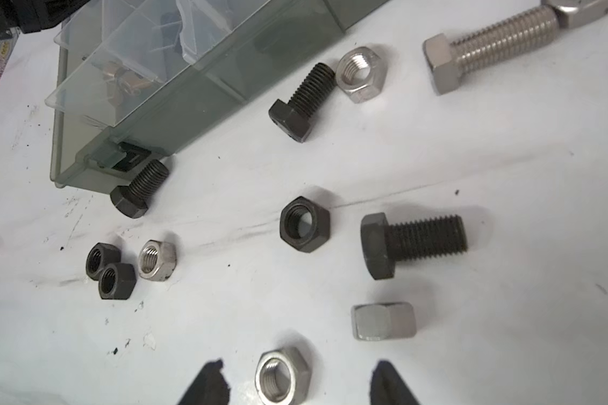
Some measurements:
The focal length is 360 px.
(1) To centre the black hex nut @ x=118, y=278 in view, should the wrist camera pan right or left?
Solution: left
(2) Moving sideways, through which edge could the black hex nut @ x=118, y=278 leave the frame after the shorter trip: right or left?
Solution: left
